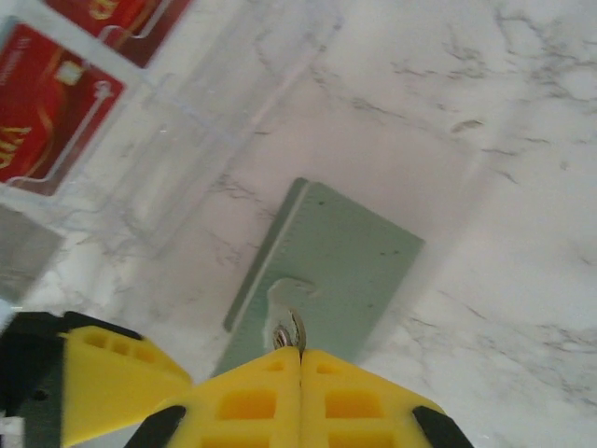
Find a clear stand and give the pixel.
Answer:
(215, 112)

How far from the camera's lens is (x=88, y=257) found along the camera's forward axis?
0.904 ft

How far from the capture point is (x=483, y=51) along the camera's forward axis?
0.619 ft

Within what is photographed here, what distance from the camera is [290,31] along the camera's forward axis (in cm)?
22.6

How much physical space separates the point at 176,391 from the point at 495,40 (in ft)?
0.79

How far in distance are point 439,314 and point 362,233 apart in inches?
2.37

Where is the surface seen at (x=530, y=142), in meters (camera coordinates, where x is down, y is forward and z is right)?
(-0.042, 0.180, 0.115)

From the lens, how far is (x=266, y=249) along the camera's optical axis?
0.22 m

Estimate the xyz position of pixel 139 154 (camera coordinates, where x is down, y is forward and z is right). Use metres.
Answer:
(-0.052, 0.263, -0.114)

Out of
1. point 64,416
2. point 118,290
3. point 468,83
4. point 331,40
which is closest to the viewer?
point 64,416

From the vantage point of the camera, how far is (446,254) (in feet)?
0.63

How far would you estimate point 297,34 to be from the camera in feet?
0.74

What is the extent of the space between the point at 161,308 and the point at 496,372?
8.09 inches

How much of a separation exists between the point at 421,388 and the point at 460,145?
13.0cm

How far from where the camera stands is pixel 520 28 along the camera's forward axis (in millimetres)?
183

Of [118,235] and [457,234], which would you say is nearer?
[457,234]

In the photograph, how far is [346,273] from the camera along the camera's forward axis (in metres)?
0.19

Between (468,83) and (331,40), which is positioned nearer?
(468,83)
